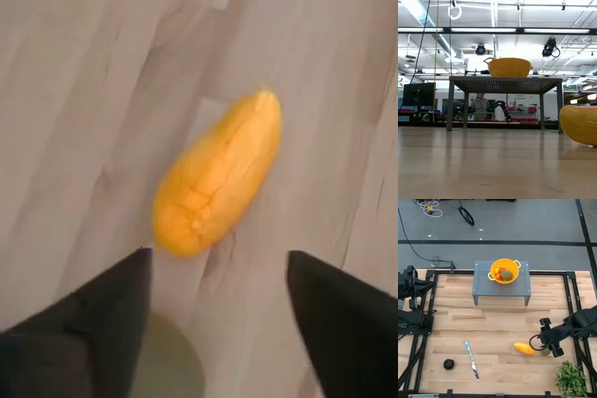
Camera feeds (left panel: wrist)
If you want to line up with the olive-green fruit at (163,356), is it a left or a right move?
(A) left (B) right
A

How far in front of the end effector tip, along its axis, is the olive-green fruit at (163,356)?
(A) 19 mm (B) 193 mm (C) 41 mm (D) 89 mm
D

